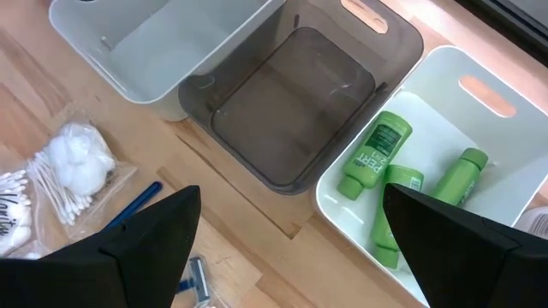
Query: If this image were projected onto a see-through screen, is the white bin at pixel (455, 124) on the right or left for viewers on the projector's side?
Result: right
Query: Would you be wrong to say the white bin at pixel (455, 124) is in neither the centre nor the right of the picture?
Result: yes
